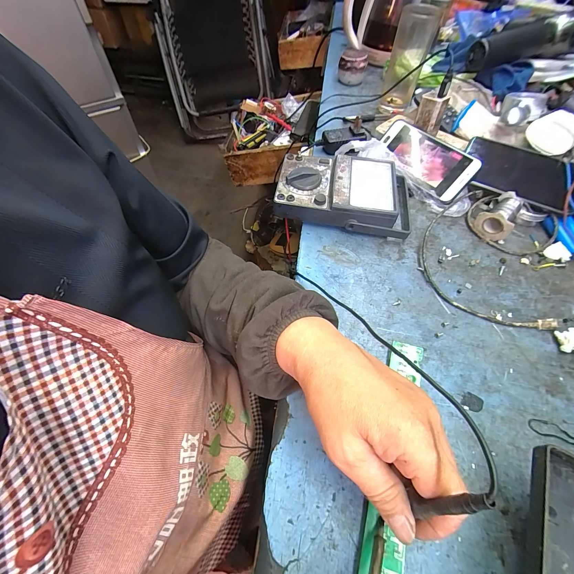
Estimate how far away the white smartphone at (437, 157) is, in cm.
42.9
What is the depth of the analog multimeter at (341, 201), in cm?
40.3
